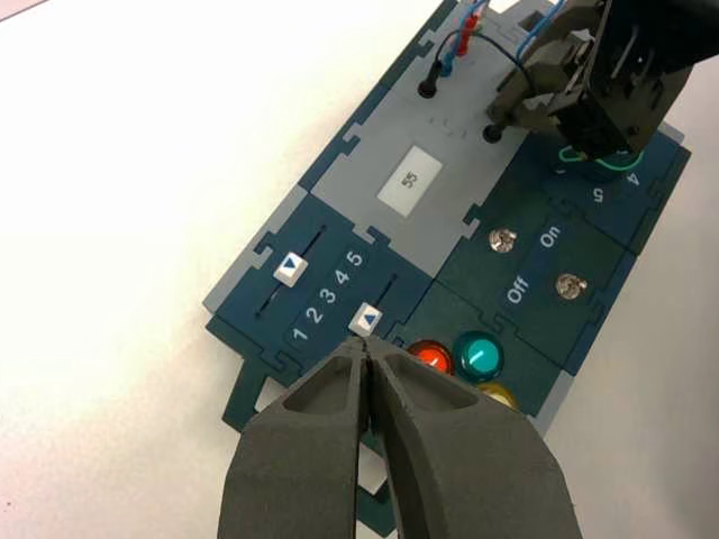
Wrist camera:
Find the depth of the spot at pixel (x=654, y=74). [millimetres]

248

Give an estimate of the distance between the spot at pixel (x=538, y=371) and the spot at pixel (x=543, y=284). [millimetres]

58

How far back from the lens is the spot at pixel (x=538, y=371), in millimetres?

317

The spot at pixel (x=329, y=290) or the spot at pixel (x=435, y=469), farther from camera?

spot at pixel (x=329, y=290)

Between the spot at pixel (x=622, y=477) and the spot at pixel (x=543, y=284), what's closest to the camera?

spot at pixel (x=543, y=284)

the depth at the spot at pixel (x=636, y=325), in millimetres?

434

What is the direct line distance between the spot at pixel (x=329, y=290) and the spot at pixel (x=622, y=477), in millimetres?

293

